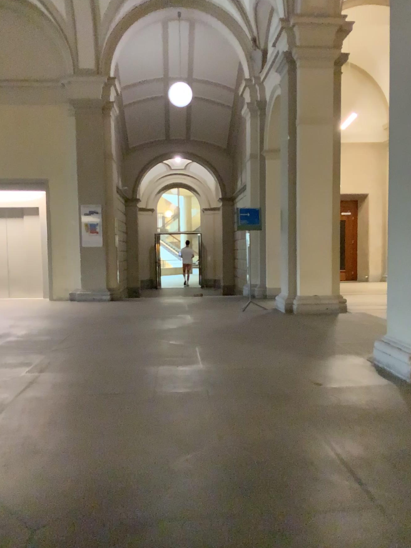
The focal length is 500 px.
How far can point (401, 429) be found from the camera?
114 inches

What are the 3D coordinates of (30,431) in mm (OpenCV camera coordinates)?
(-1049, 946, 2968)

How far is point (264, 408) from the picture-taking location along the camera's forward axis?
3.32m

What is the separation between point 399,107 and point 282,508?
3.41 meters

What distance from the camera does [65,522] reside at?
1975 mm

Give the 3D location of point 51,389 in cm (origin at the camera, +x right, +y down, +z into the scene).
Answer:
(-118, 89, 381)

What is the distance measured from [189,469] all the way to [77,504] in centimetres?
56

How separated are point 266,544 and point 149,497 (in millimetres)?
592

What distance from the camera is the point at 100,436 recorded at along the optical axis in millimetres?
2871

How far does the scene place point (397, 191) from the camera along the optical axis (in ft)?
13.7

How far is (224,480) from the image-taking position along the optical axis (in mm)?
2296

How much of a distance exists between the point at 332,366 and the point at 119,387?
6.19 feet

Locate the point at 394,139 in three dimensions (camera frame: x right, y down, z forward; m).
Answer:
(1.61, -1.14, 4.20)

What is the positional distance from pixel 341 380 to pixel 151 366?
1671 millimetres

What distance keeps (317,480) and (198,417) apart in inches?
40.9

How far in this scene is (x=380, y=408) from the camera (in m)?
3.28

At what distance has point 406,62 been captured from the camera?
158 inches

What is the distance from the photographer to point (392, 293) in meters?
4.36
